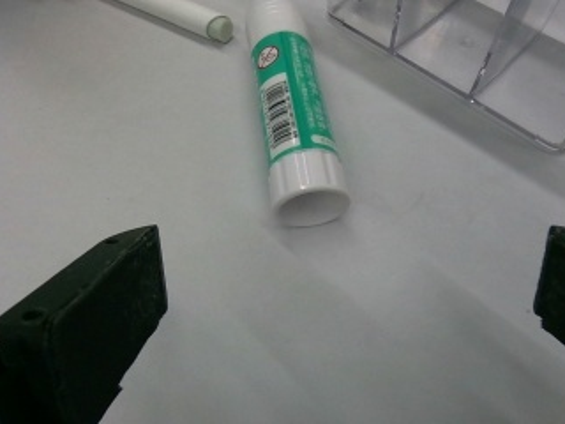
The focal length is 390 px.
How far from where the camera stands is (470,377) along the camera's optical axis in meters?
0.107

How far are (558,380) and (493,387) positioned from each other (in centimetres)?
1.9

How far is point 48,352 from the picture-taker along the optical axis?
5.6 centimetres

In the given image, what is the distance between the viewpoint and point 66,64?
0.188m

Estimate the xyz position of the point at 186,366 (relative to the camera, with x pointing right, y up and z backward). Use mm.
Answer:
(-29, -47, -118)

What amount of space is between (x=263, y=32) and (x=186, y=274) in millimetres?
96

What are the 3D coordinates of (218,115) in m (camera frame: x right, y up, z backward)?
(-0.027, 0.040, -0.164)

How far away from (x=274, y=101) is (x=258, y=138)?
2.6 centimetres

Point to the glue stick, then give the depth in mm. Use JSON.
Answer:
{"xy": [297, 113], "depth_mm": 127}

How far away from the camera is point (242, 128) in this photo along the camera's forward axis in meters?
0.159

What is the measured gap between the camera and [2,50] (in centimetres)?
19.7

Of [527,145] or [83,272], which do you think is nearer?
[83,272]

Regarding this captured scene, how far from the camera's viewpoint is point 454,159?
0.465 feet

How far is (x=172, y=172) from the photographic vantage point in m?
0.152

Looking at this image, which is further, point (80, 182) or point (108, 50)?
point (108, 50)

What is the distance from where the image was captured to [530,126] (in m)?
0.145

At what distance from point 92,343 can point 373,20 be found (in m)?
0.181

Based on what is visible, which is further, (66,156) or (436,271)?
(66,156)
